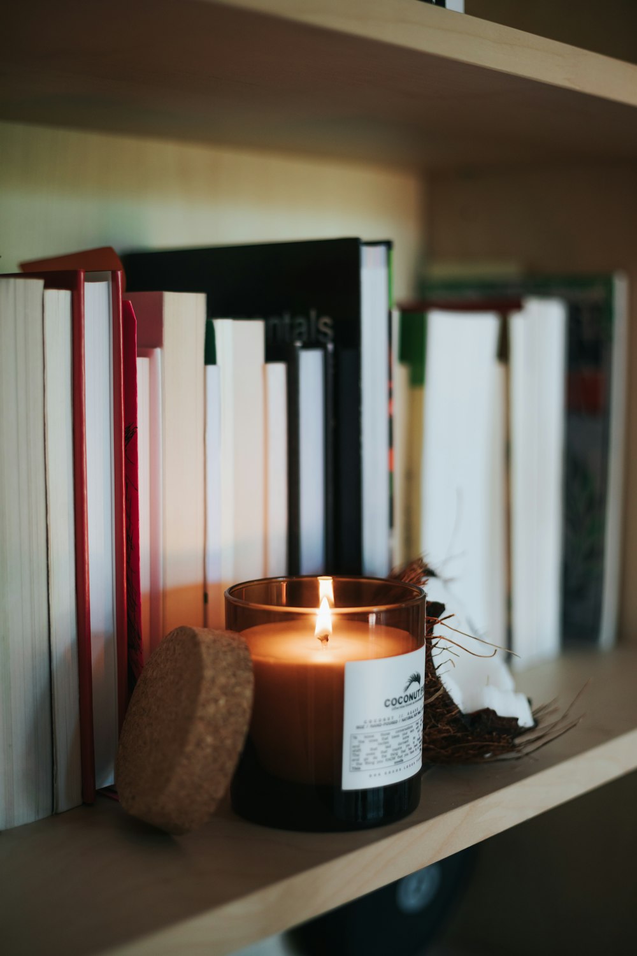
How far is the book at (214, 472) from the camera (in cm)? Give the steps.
Edges: (212, 320), (210, 628)
Real size ≈ 18.9 cm
Size in the image = √((212 − 210)² + (628 − 320)²) = 308 px
Focal length ≈ 950 px
Distance = focal length × real size / size in the image = 950 × 18.9 / 308 = 58.3 cm
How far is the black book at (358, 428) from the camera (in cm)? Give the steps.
Edges: (337, 237), (337, 574)
Real size ≈ 22.5 cm
Size in the image = 574 − 237 = 337 px
Distance = focal length × real size / size in the image = 950 × 22.5 / 337 = 63.4 cm
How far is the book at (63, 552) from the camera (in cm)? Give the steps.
Edges: (57, 288), (67, 809)
Real size ≈ 27.1 cm
Size in the image = √((67 − 57)² + (809 − 288)²) = 521 px
Distance = focal length × real size / size in the image = 950 × 27.1 / 521 = 49.4 cm
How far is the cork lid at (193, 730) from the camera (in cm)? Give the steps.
Edges: (213, 630), (155, 828)
Real size ≈ 9.6 cm
Size in the image = √((213 − 155)² + (828 − 630)²) = 206 px
Distance = focal length × real size / size in the image = 950 × 9.6 / 206 = 44.3 cm
